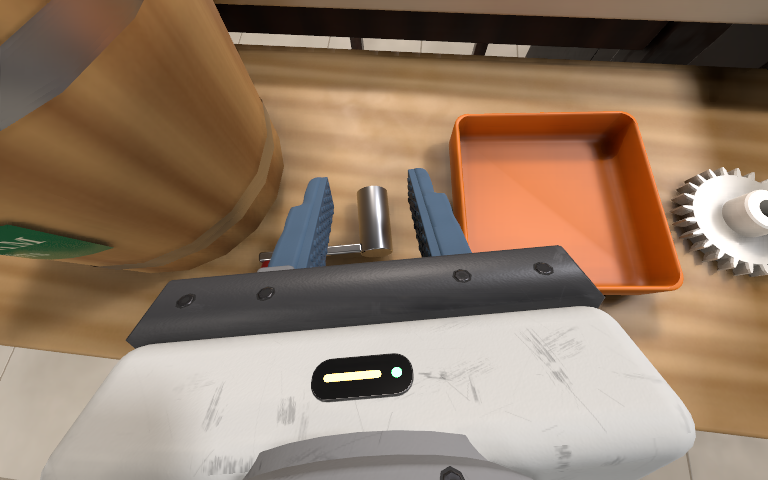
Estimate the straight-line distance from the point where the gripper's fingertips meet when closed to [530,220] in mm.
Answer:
121

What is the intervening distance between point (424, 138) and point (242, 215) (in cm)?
14.8

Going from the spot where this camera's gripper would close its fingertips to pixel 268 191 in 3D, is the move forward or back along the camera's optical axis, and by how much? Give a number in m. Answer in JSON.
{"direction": "forward", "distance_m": 0.042}

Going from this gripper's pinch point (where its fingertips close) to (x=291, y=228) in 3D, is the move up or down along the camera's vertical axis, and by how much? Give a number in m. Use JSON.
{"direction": "down", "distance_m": 0.024}

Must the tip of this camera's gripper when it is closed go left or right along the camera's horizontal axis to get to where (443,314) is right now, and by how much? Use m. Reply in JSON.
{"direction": "right", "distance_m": 0.022}

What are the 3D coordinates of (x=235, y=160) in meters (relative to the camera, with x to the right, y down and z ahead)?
(-0.083, -0.044, 0.158)

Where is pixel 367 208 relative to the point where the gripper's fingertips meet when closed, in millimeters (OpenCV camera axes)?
(-3, 8, 29)

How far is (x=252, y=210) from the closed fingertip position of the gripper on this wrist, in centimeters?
9.0

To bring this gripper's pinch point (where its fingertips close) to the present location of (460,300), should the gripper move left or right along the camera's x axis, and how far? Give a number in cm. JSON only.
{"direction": "right", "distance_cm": 2.6}

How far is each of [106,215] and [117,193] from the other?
0.041 feet

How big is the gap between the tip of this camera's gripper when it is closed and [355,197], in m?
0.057

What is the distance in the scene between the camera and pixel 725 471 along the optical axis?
775 mm

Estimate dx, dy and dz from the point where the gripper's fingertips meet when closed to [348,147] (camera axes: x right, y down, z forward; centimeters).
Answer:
(-2.0, -4.6, 6.8)

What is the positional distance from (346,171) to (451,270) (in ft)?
0.551

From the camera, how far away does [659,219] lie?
176 mm

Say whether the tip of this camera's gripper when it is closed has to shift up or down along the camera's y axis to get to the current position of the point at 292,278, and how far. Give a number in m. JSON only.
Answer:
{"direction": "down", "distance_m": 0.039}

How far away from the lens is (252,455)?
0.149 ft

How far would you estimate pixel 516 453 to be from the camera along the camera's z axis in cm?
4.5

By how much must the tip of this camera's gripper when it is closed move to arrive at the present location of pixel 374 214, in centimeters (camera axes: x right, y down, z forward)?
(0.2, 1.2, 2.7)

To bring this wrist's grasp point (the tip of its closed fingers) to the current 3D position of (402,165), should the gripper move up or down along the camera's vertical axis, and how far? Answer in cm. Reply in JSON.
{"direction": "up", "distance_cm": 2.9}
